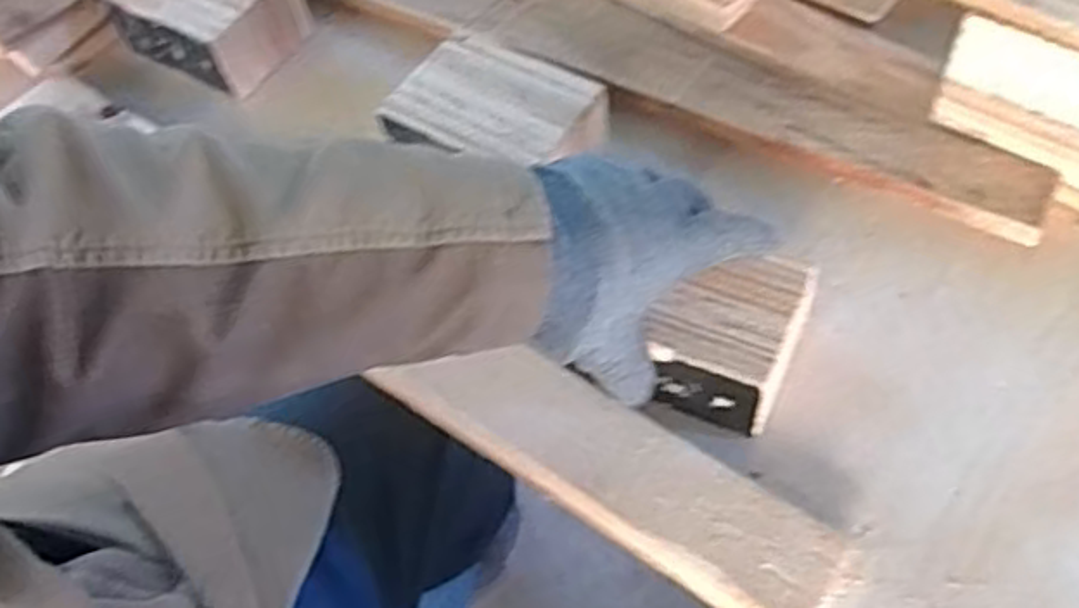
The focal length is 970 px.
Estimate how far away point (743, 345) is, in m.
0.506
